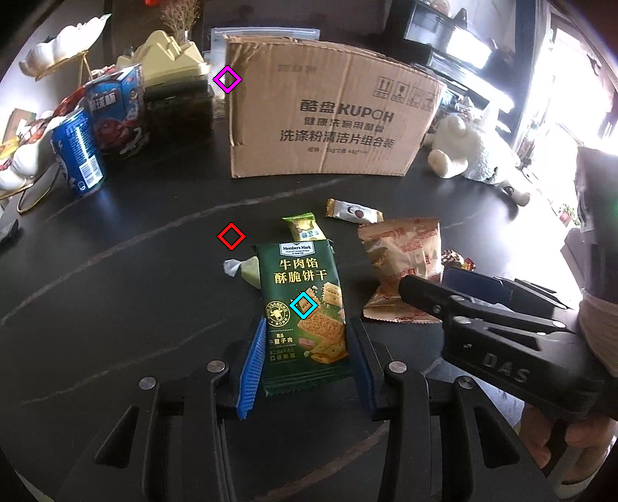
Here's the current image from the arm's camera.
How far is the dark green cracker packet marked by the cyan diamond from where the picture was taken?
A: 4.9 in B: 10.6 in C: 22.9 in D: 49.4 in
A
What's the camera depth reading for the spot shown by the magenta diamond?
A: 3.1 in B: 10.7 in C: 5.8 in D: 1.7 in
C
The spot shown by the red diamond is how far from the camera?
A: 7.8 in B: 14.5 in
A
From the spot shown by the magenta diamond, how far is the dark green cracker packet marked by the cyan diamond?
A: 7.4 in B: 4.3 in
A
